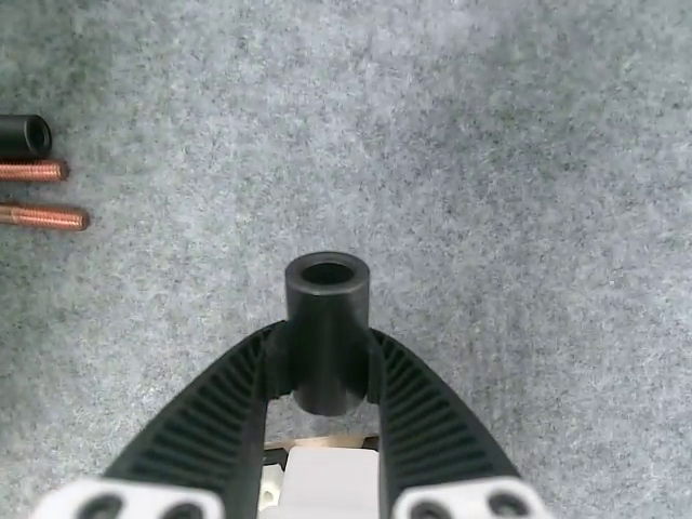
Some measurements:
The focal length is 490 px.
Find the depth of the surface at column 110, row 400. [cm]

24.0 cm

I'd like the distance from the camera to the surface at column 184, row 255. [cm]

23.1 cm

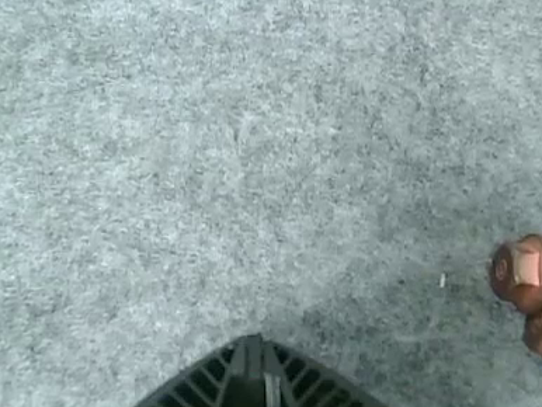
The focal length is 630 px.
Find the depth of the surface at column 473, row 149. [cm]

18.6 cm

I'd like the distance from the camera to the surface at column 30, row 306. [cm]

16.5 cm

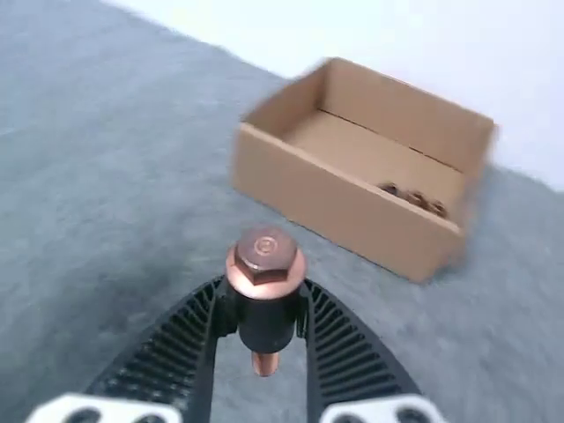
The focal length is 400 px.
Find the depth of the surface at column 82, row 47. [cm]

47.8 cm

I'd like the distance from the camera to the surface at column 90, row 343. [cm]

24.5 cm

